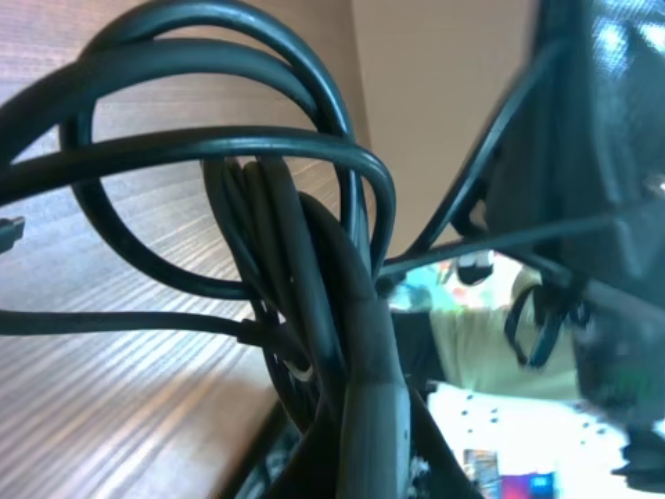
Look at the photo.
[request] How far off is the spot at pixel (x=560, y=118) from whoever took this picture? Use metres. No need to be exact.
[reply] Approximately 0.10 metres.
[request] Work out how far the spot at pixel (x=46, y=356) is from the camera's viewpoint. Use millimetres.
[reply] Approximately 267 millimetres.
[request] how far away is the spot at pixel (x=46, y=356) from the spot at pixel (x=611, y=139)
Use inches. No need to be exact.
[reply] Approximately 12 inches.
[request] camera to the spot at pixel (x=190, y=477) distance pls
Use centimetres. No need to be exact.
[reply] Approximately 37 centimetres.
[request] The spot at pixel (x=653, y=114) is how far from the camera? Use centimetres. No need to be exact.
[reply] Approximately 10 centimetres.
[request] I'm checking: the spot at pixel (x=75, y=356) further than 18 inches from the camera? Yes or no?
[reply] No.
